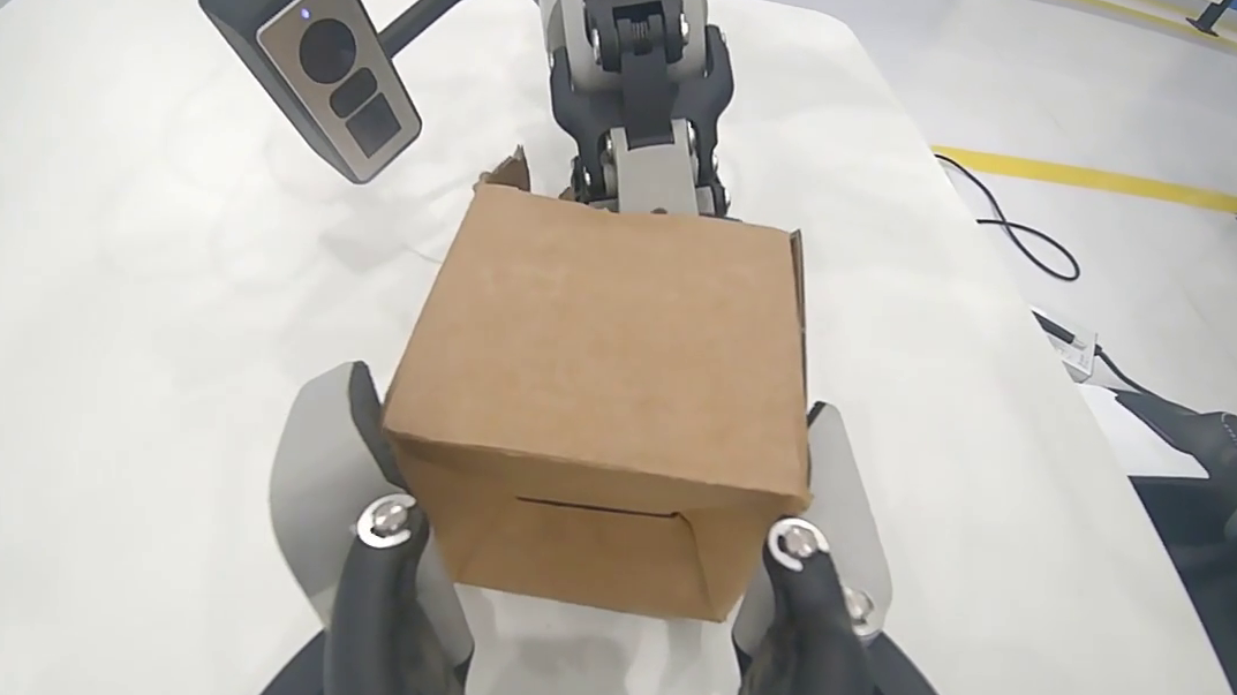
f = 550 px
Question: Can I get the width of the carton at (608,338)?
Answer: Maybe 8.0 centimetres.

Question: Depth estimate for the carton at (608,338), please.
Answer: Its depth is about 11.3 centimetres.

